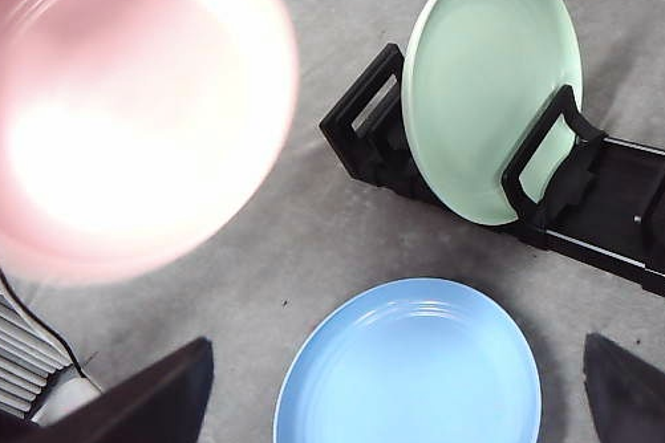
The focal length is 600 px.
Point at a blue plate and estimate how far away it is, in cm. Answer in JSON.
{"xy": [408, 405], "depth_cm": 43.6}
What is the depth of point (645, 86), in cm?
55.1
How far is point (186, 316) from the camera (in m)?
0.581
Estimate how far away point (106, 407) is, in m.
0.092
